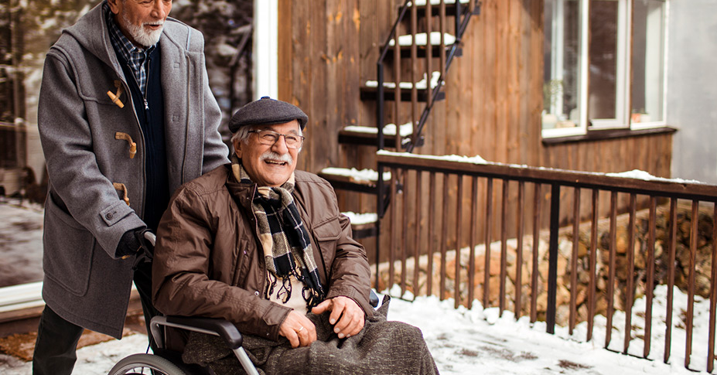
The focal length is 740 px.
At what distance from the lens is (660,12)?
8255 millimetres

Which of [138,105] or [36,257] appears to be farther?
[36,257]

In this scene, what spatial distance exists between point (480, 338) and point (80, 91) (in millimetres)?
2398

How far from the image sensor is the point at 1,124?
353cm

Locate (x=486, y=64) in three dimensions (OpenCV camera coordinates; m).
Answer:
(1.05, -1.02, 6.24)

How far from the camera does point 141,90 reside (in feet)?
6.64

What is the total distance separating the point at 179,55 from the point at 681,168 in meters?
7.60

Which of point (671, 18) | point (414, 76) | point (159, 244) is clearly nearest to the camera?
point (159, 244)

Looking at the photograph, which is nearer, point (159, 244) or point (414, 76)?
point (159, 244)

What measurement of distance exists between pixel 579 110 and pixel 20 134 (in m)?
5.27

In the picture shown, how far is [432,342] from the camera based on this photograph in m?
3.57

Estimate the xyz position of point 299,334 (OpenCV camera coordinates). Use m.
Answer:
(-0.14, 0.35, 1.76)

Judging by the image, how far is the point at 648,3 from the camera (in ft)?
26.8

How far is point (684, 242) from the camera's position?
7.81 metres

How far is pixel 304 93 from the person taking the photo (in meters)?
4.78

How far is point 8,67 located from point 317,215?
230 cm

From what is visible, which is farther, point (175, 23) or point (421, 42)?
point (421, 42)

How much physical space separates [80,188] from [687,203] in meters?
7.51

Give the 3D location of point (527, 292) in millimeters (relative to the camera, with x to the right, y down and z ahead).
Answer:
(1503, 937, 6681)

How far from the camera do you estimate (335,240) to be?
81.0 inches

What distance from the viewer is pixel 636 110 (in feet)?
26.8

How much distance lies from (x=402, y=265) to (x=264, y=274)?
2354mm

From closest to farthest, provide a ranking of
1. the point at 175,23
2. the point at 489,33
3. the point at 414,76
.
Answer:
the point at 175,23, the point at 414,76, the point at 489,33
